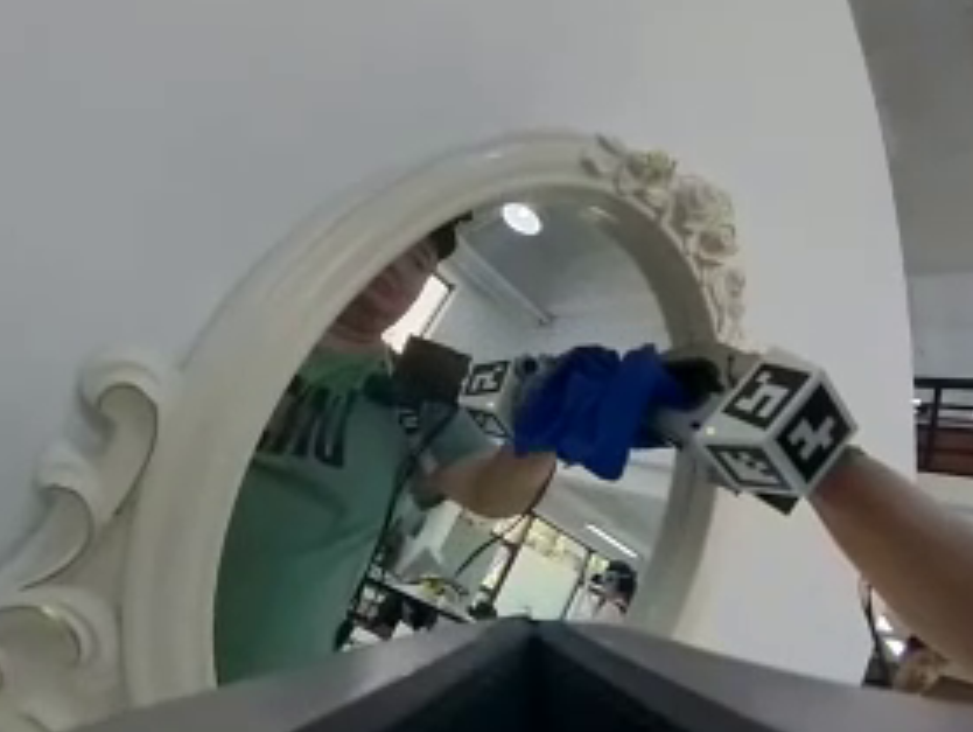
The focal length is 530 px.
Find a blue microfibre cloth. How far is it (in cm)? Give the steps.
Location: (586, 415)
Edges: (554, 453), (651, 347)
Apparent size = √((651 − 554)² + (453 − 347)²) = 144 px
Actual size ≈ 12.5 cm
Distance = focal length × actual size ÷ apparent size = 530 × 12.5 ÷ 144 = 46.0 cm
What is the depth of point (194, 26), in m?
0.259
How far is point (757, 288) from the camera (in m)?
0.682
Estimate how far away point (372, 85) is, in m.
0.335
